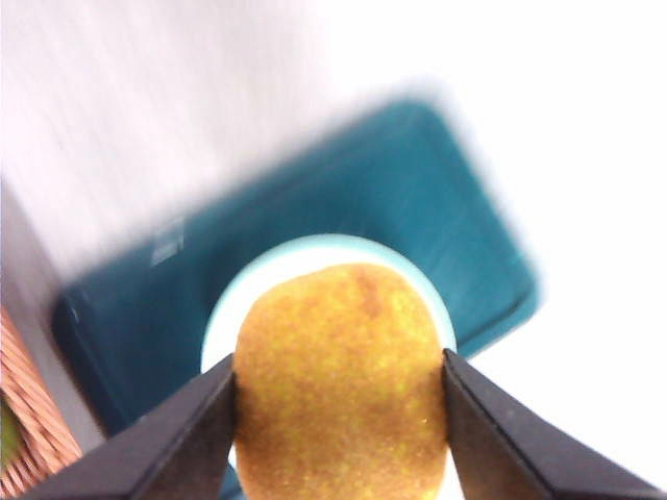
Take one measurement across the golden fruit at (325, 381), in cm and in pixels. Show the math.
Real size ~ 4.8 cm
Opposite edges: (236, 383), (440, 380)
Apparent size = sqrt((440 - 236)**2 + (383 - 380)**2) = 204 px
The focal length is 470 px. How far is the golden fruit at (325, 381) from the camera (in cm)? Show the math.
Depth = focal length * real size / apparent size = 470 * 4.8 / 204 = 11.1 cm
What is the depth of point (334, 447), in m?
0.10
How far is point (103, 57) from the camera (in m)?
0.29
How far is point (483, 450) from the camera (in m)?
0.09
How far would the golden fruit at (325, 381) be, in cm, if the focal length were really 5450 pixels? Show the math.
Depth = focal length * real size / apparent size = 5450 * 4.8 / 204 = 128.2 cm
